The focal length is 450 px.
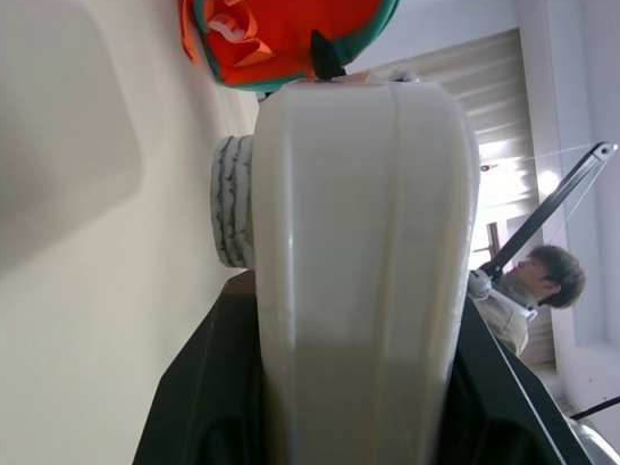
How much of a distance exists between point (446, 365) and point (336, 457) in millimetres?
19

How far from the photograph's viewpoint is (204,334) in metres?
0.065

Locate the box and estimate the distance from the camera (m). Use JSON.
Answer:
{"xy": [354, 315], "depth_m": 0.056}

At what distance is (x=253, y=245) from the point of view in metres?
0.063

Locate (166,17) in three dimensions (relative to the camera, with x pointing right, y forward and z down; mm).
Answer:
(-115, 359, -172)

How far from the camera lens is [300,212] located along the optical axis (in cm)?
5.6

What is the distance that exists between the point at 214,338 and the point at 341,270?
0.070ft

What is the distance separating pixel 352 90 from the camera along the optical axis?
0.203ft

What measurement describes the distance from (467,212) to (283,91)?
0.029 m

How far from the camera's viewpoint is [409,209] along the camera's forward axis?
5.6 cm

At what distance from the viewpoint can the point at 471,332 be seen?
0.065 metres

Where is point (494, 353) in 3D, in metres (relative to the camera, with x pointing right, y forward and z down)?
(0.025, 0.061, 0.016)

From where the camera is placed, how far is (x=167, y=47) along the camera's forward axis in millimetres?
351

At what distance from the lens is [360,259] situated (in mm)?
56
